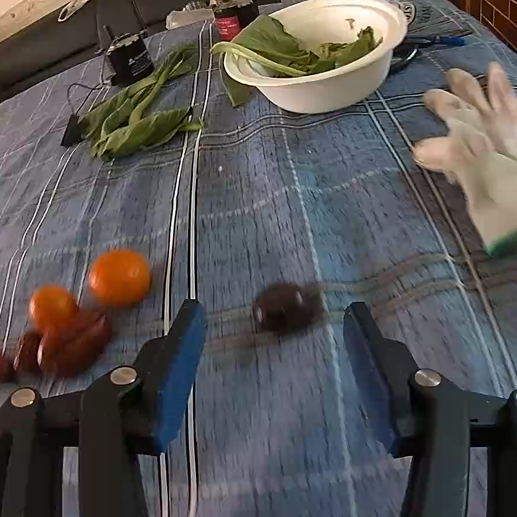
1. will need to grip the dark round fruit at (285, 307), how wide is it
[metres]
0.022 m
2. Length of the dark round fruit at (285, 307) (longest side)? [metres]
0.033 m
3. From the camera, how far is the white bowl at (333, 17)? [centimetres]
28.7 cm
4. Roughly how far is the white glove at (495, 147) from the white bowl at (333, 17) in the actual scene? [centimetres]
19.7 cm
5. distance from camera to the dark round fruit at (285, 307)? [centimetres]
15.1 cm
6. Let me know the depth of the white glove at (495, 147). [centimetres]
17.7 cm
